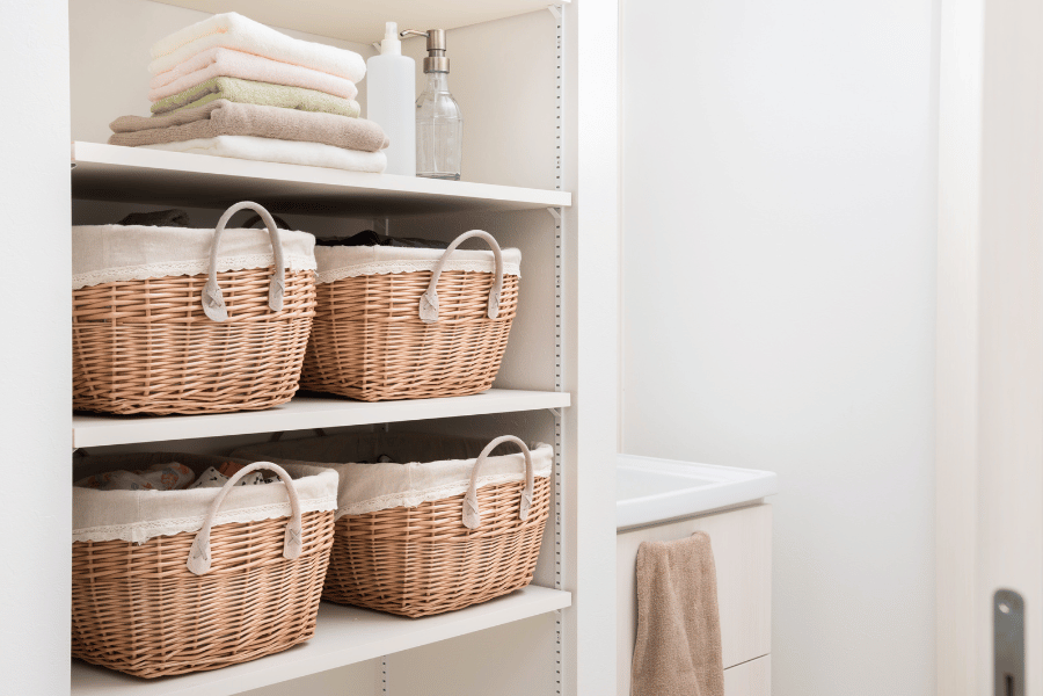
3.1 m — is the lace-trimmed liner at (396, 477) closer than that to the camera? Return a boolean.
True
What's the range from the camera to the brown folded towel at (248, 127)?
The depth is 1.71 m.
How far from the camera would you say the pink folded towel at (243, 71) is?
It's about 1.73 m away.
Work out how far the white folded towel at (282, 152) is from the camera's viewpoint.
I'd say 1.75 m.
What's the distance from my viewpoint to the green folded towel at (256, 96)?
Depth: 1.74 m.
